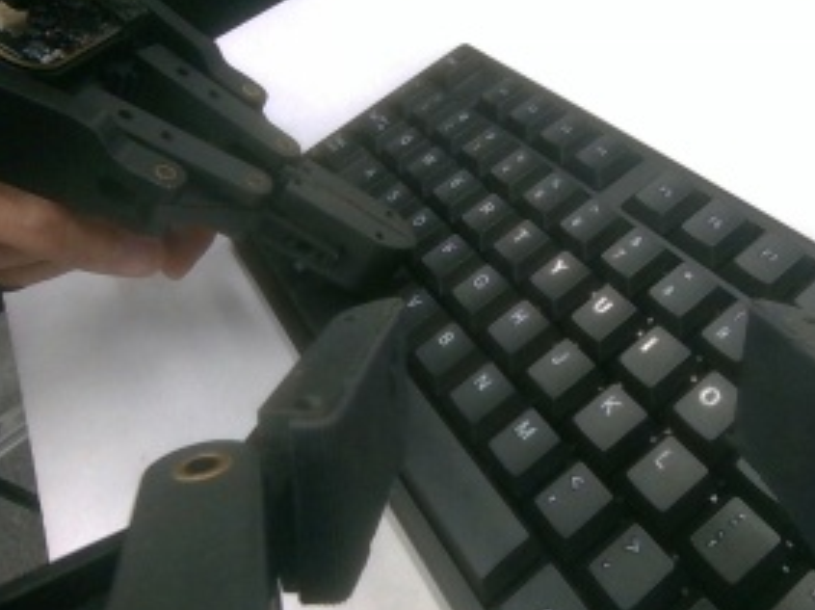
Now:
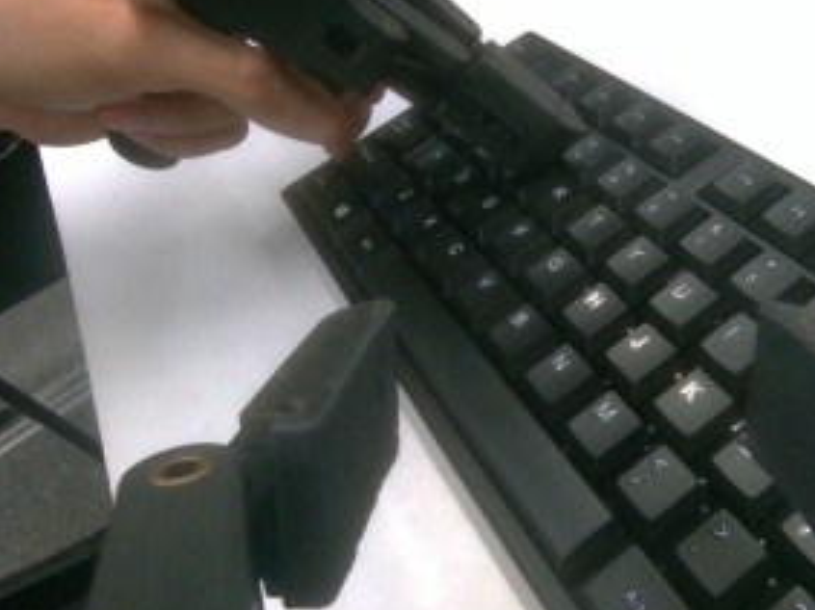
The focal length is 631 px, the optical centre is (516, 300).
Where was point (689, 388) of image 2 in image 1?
[607, 403]
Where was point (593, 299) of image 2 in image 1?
[517, 316]
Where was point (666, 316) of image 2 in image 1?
[586, 331]
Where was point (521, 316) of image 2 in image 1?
[447, 336]
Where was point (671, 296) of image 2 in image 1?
[592, 310]
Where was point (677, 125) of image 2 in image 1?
[603, 136]
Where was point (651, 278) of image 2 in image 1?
[574, 293]
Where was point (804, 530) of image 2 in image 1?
[712, 541]
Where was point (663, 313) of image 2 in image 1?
[583, 328]
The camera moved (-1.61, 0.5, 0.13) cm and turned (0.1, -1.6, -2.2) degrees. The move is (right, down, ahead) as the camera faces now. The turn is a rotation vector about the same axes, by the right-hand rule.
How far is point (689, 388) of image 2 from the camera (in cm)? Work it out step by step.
Same point in image 1: (607, 403)
Lens distortion: small
Corrected for the turn = (607, 403) rotated by (-0.1, 1.6, 2.2) degrees = (621, 408)
Shift in x = 621 - 689 = -68 px
Pixels from centre = 621 - 516 = 105 px
Depth = (focal length * move right - pixels from centre * move ahead) / shift = (631 * (-1.61) - 105 * 0.13) / (-68) = (-1015.91 - 13.65) / (-68) = -1029.56 / (-68) = 15.1 cm
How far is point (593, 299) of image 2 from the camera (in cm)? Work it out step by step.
Same point in image 1: (517, 316)
Lens distortion: small
Corrected for the turn = (517, 316) rotated by (-0.1, 1.6, 2.2) degrees = (534, 317)
Shift in x = 534 - 593 = -59 px
Pixels from centre = 534 - 516 = 18 px
Depth = (focal length * move right - pixels from centre * move ahead) / shift = (631 * (-1.61) - 18 * 0.13) / (-59) = (-1015.91 - 2.34) / (-59) = -1018.25 / (-59) = 17.3 cm
